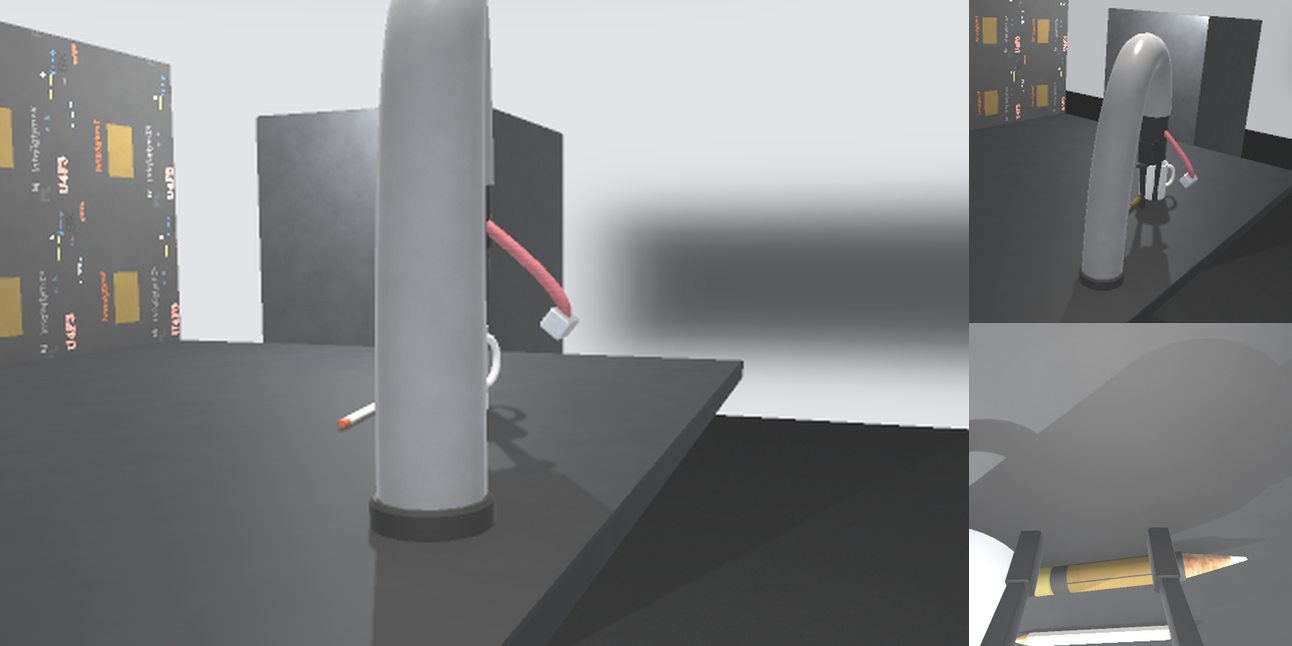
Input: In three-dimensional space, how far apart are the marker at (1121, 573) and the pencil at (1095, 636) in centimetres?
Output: 9.4
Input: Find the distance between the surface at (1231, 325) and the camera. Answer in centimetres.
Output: 9.3
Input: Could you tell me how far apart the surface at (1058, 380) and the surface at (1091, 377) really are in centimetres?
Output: 1.2
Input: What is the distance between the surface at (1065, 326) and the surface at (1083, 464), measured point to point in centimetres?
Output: 5.4
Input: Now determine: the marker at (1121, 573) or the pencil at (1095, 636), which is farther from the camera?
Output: pencil
